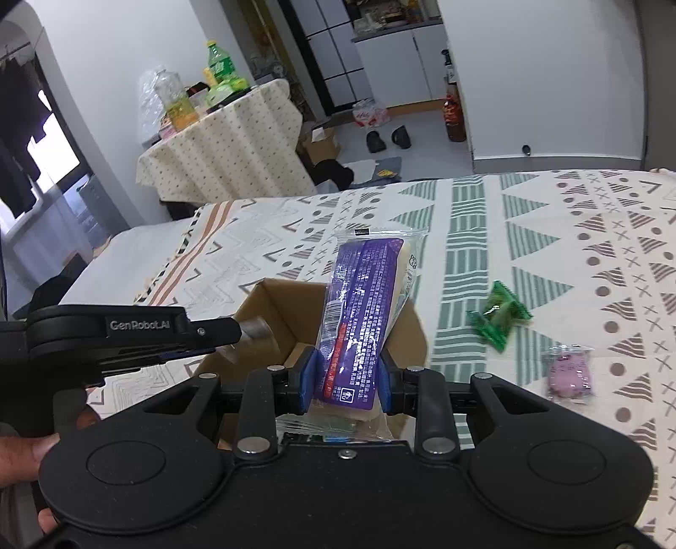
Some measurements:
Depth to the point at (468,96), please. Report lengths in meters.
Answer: approx. 1.15m
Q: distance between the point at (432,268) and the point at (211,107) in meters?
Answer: approx. 0.81m
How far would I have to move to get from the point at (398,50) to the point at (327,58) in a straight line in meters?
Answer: approx. 0.97m
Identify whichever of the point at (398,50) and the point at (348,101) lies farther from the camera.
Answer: the point at (348,101)
